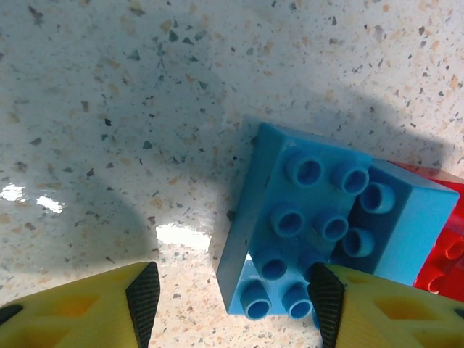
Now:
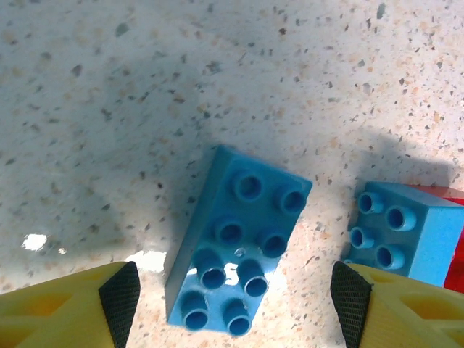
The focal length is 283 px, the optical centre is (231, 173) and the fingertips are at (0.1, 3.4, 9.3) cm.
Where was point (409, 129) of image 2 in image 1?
[420, 93]
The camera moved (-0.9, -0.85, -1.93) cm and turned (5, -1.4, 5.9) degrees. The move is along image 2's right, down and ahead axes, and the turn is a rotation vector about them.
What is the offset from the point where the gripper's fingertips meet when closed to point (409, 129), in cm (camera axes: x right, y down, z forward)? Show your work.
In image 1: (420, 93)
Lens distortion: small
With the camera's turn undone = (420, 93) rotated by (-5, 1.4, -5.9) degrees = (418, 99)
Shift in y = 99 - 129 = -30 px
Pixels from centre = 99 - 173 = -74 px
Depth = (focal length · move down - pixels from centre · move ahead) / shift = (283 · (-0.85) - (-74) · (-1.93)) / (-30) = (-240.55 - 142.82) / (-30) = -383.37 / (-30) = 12.8 cm
Right of the camera = (x - centre x) · depth / focal length = (409 - 231) · 12.8 / 283 = 8.1 cm
Down from the camera = (y - centre y) · depth / focal length = (129 - 173) · 12.8 / 283 = -2.0 cm
Offset = (right, down, depth) - fingertips = (8.1, -2.0, 12.8) - (0.1, 3.4, 9.3) = (8.0, -5.4, 3.5) cm
Between the fingers? no
